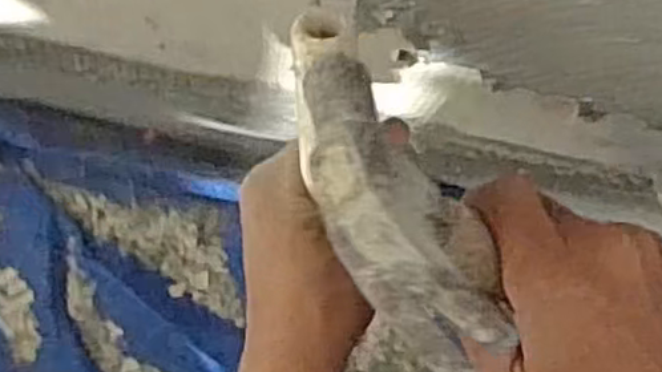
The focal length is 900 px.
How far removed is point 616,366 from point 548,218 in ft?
0.195

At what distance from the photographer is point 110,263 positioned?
0.811 meters

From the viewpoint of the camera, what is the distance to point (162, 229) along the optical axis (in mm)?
813

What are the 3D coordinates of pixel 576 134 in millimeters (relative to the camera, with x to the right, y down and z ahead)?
(146, -30, 527)

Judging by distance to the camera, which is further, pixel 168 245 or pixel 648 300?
pixel 168 245

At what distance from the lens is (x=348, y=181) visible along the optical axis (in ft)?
0.973

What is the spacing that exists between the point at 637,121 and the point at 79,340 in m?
0.530

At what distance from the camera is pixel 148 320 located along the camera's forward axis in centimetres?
80.2

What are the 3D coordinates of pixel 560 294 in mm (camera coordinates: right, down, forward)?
(81, 38, 313)

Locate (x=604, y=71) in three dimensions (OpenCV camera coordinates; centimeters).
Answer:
(13.1, -5.5, 42.5)

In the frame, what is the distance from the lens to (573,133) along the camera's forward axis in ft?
1.732

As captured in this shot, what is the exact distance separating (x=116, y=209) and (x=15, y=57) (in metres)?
0.199

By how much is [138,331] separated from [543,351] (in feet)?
1.778

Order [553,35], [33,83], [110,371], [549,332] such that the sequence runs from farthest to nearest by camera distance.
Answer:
[110,371]
[33,83]
[553,35]
[549,332]

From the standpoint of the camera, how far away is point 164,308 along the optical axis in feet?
2.632

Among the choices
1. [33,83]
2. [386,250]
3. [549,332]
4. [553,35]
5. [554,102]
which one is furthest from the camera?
[33,83]

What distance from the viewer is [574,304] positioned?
1.029 ft

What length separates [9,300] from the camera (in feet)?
2.640

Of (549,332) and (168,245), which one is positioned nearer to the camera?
(549,332)

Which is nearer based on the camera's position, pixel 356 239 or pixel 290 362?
pixel 356 239

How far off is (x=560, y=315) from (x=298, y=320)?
5.24 inches

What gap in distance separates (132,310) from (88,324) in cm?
3.9

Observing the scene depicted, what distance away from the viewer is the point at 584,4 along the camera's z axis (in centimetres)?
35.4
